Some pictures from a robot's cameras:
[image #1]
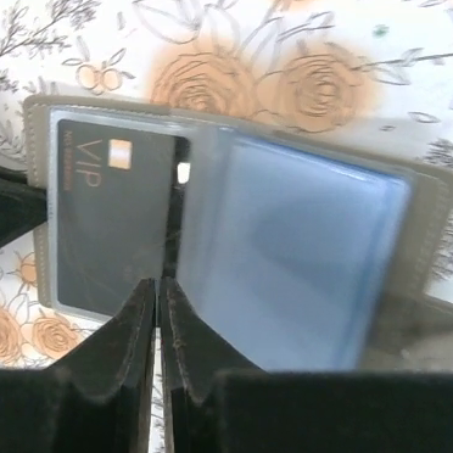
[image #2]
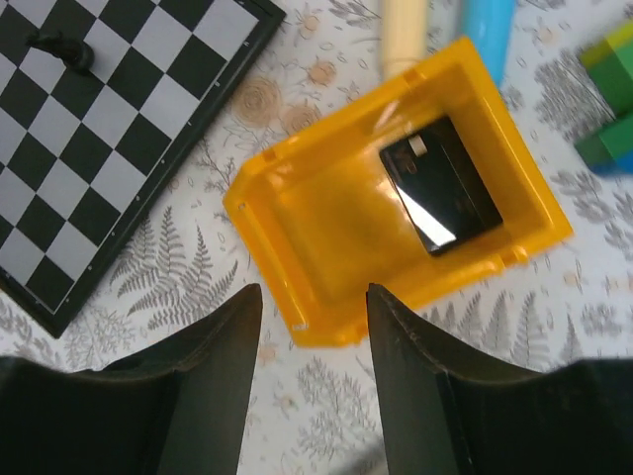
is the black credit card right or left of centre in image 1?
left
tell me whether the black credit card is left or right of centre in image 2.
right
